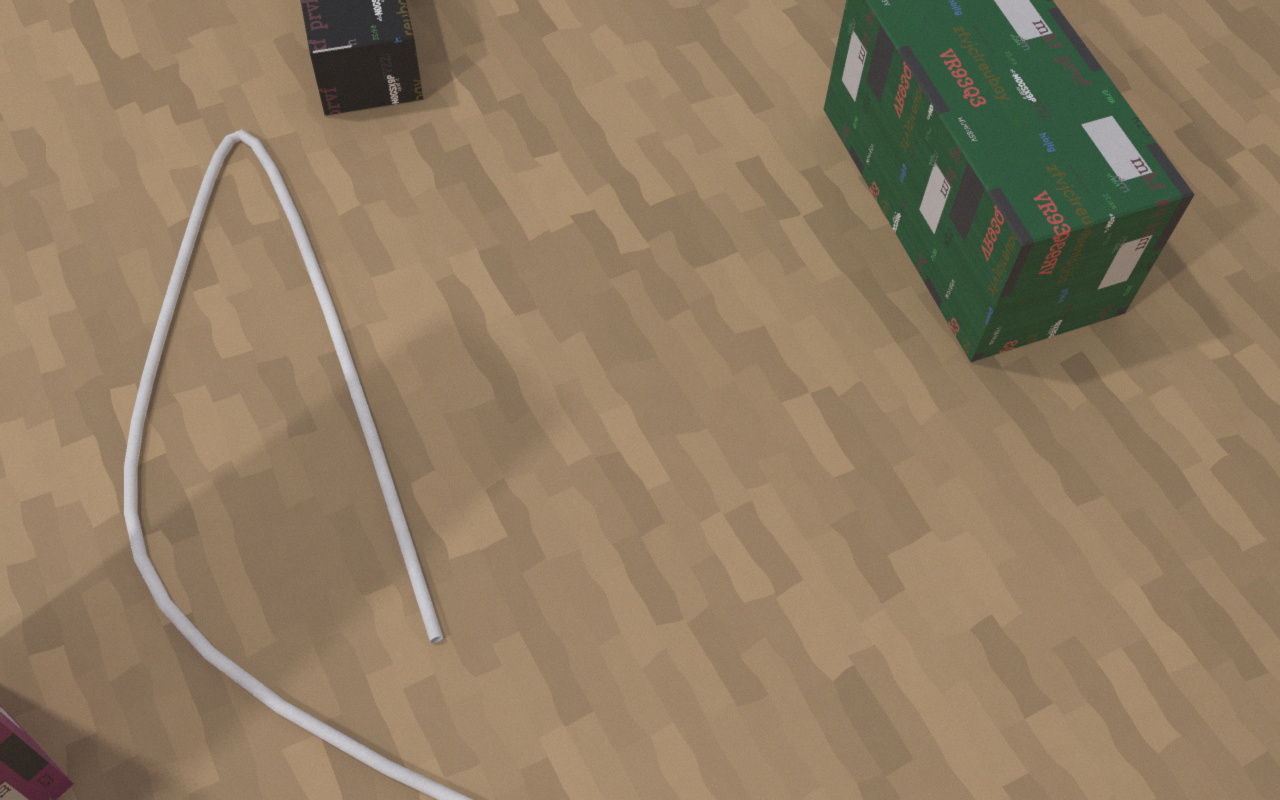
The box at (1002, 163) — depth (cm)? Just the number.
48.4

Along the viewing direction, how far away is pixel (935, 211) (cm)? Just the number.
52.0

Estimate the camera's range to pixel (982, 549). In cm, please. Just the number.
49.0

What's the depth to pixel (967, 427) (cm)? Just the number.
51.6

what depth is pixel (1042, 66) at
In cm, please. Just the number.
50.9

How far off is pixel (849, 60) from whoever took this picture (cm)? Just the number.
55.4

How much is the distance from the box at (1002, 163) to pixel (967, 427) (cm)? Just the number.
9.9

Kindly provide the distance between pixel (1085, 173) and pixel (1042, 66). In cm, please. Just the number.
5.1

